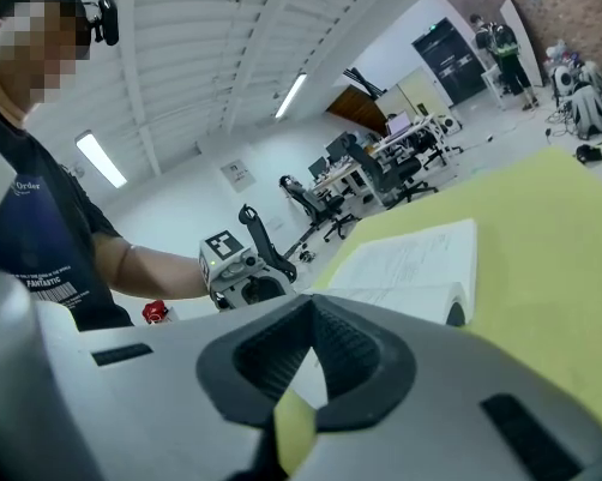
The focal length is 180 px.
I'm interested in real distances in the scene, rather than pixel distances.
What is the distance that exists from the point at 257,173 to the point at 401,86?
15.659 feet

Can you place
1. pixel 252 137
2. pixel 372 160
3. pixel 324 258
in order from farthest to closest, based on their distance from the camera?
pixel 252 137 → pixel 324 258 → pixel 372 160

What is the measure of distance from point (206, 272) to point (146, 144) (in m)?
2.844

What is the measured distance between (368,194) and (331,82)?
280.2 centimetres

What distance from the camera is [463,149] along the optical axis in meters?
1.887

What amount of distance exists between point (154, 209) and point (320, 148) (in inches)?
162.99

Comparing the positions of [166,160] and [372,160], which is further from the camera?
[166,160]

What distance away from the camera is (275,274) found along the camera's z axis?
326mm

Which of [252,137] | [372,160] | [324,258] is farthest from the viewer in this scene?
[252,137]

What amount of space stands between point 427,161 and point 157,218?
4.590 meters

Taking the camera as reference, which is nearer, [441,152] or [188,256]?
[441,152]

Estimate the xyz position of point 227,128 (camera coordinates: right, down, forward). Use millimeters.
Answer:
(-1526, -2191, 3089)

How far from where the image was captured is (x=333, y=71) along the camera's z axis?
2857mm

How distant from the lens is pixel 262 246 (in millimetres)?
1719

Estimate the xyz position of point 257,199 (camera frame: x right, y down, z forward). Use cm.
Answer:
(-87.8, -79.7, 349.7)

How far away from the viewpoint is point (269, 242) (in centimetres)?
159.0

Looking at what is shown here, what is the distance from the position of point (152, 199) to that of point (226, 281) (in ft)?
11.582

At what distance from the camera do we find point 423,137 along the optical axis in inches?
82.82

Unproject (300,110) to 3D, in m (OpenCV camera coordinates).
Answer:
(-0.046, -3.357, 3.989)

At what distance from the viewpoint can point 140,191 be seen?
258.0 cm

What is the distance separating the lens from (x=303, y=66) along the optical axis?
262.8cm

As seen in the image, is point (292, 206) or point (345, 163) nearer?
point (345, 163)

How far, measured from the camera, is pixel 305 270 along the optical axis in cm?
262.8
